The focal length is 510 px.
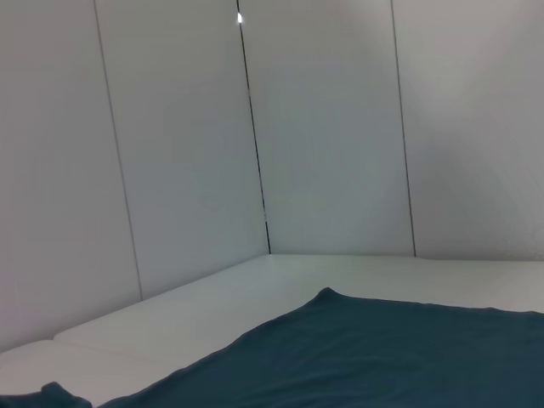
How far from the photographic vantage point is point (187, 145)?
113.8 centimetres

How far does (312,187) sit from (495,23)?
50.4 centimetres

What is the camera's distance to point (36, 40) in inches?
35.30

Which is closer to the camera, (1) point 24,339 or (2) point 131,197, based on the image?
(1) point 24,339

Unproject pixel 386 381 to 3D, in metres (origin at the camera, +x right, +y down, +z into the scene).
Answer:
(0.111, 0.178, 0.527)

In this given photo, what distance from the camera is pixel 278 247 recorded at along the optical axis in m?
1.30

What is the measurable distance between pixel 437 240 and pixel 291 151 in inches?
15.78

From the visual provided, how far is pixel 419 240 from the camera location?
1.06 metres

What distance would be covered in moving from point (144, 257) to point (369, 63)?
0.61 meters

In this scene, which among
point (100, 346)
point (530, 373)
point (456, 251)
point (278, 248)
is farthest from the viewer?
point (278, 248)

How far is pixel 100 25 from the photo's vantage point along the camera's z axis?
39.06 inches

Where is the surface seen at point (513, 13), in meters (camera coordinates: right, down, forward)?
(0.402, -0.327, 0.884)

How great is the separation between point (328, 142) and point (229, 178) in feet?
0.82

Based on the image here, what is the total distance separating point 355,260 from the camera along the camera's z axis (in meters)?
1.11

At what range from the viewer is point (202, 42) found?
1.18 meters

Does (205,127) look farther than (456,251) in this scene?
Yes

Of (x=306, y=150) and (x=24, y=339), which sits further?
(x=306, y=150)

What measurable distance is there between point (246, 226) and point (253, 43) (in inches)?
17.52

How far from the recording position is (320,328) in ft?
2.31

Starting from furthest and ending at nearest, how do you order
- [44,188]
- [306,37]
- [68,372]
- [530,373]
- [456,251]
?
[306,37] > [456,251] > [44,188] > [68,372] > [530,373]

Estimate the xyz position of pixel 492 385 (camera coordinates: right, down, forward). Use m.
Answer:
(0.203, 0.169, 0.489)

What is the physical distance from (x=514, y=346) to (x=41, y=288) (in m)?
0.73

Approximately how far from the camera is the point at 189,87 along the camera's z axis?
1.15 m
